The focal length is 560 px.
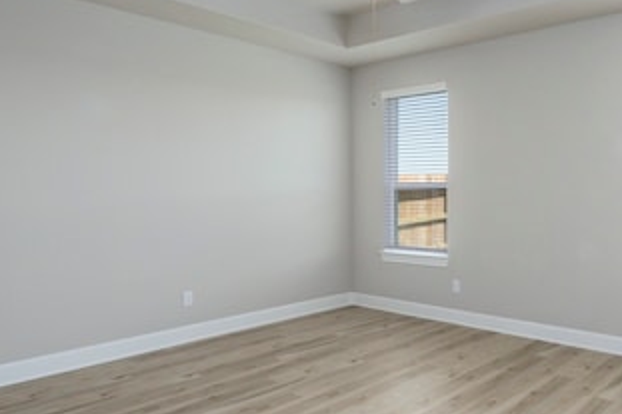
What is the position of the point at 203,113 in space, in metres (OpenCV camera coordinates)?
(-0.89, -0.82, 5.00)

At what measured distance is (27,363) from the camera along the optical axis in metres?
4.18

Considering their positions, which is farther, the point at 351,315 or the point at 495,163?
the point at 351,315

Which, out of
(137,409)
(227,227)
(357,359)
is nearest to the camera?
(137,409)

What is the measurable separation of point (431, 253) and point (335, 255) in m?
1.09

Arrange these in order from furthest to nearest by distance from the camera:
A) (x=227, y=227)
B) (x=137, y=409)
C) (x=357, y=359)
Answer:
(x=227, y=227)
(x=357, y=359)
(x=137, y=409)

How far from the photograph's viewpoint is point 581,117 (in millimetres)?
4143

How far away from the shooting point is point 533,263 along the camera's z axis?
179 inches

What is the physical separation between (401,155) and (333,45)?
4.39 ft

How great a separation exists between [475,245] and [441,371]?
59.5 inches

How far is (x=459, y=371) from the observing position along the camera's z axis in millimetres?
3836

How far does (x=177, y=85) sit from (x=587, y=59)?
11.0ft

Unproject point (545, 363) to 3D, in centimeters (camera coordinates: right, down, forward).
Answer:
(172, 114, 389)

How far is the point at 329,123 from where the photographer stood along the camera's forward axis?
5.96 metres

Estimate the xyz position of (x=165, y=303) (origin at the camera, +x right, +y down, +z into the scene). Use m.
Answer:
(-1.14, 0.77, 4.84)

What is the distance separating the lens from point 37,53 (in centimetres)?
419

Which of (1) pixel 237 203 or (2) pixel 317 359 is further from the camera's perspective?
(1) pixel 237 203

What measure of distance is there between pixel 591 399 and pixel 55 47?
14.1ft

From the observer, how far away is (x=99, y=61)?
4.45 metres

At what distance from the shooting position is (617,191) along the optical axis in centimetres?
395

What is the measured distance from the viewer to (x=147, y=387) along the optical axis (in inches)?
154

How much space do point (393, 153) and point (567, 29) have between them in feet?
7.18

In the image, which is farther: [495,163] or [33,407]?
[495,163]
